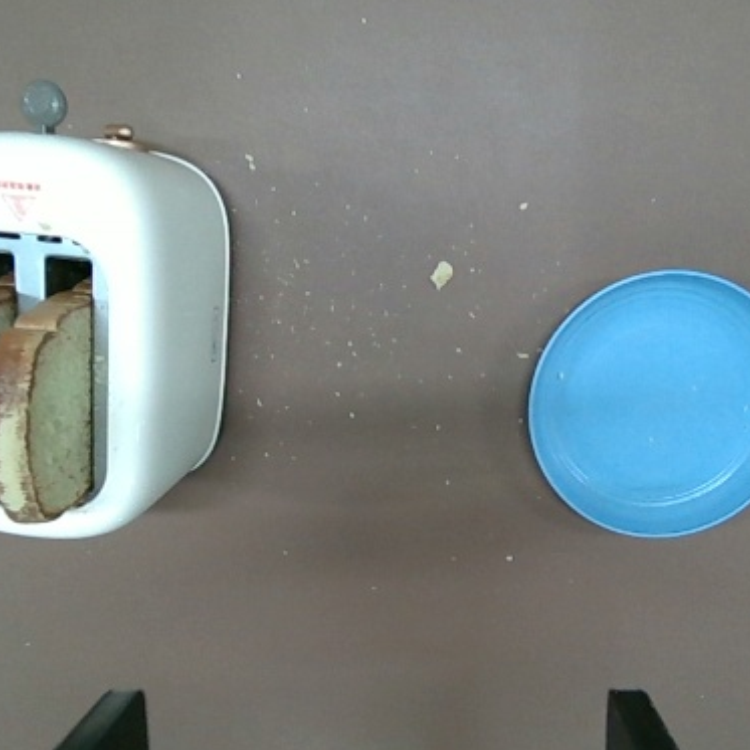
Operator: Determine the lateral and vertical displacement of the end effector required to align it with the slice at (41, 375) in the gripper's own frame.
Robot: You'd move 17.0 cm left and 6.2 cm up.
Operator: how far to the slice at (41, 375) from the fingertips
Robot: The gap is 27.1 cm.
